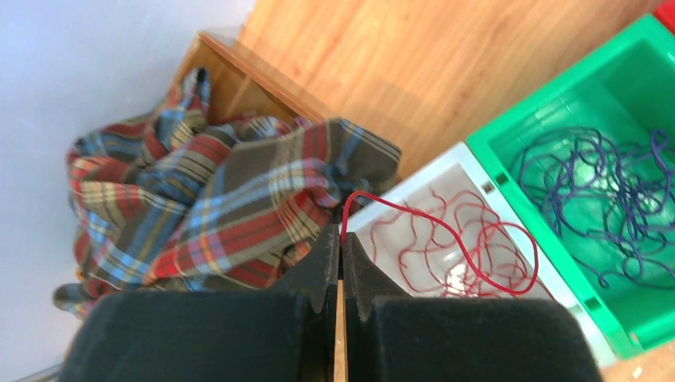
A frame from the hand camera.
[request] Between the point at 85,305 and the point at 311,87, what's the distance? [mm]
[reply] 277 millimetres.
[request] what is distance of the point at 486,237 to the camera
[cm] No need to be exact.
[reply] 29 centimetres.
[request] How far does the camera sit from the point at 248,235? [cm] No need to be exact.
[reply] 22 centimetres.
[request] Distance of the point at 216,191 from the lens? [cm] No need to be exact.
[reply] 24 centimetres.
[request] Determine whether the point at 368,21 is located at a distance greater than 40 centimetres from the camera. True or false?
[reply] False.
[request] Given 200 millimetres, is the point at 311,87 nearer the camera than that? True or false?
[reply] False.
